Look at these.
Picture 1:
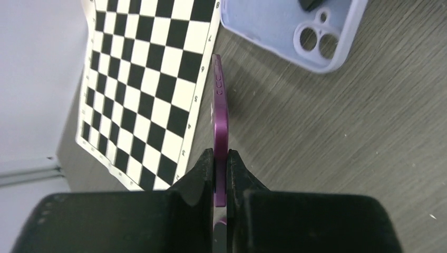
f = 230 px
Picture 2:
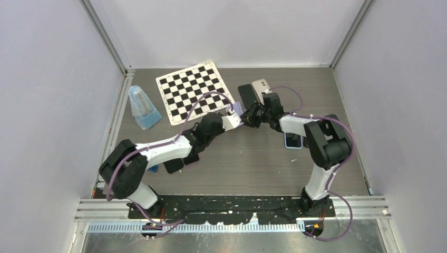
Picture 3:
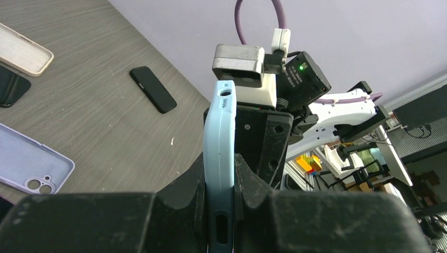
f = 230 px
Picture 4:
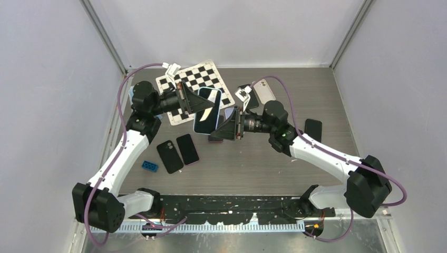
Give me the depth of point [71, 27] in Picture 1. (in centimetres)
43.6 cm
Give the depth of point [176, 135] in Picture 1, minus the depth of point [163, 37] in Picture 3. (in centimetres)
-46.5 cm
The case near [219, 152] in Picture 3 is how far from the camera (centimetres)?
8.8 cm
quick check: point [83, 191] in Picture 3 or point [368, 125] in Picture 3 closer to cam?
point [83, 191] in Picture 3
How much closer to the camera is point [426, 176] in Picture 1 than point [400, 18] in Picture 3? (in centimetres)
47.3 cm
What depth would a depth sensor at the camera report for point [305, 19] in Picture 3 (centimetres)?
67.6 cm
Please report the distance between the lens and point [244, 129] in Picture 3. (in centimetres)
22.6 cm
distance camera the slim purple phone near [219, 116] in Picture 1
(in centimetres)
12.4 cm
